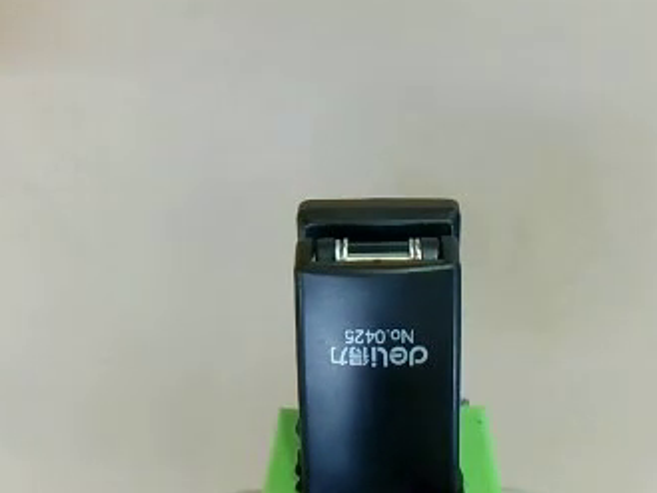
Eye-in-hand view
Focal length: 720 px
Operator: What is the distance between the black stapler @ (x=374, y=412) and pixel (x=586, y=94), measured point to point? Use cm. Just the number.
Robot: 30.1
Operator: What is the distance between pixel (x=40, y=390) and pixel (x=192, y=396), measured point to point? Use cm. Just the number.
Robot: 9.9
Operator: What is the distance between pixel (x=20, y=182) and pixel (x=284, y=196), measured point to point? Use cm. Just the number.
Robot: 15.3
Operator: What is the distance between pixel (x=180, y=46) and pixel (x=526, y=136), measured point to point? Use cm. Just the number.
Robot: 18.8
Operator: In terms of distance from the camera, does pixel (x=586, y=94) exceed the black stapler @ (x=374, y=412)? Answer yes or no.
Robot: yes
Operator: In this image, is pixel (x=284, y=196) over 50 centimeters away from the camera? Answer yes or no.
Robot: no
